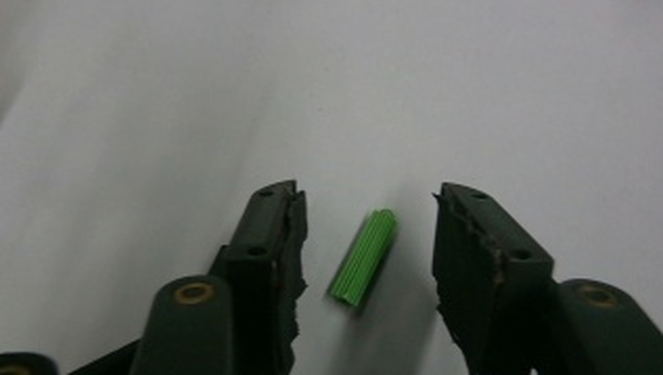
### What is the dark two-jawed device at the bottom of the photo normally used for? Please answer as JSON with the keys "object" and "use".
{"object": "gripper", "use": "grasping and holding objects"}

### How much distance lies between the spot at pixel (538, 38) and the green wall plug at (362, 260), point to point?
92 millimeters

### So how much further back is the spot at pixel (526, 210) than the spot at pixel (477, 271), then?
45 millimeters

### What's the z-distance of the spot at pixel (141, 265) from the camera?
109 millimeters

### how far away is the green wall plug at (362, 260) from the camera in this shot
111 millimeters

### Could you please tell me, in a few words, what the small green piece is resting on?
A plain, pale surface.

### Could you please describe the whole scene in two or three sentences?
A small, ridged green cylindrical piece lies on a plain, pale surface. Two dark gripper jaws with ragged inner edges reach in from the bottom of the view, one on either side of it. Nothing else distinct is visible on the surface.

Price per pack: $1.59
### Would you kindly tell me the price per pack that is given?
The price given is $1.59 per pack.

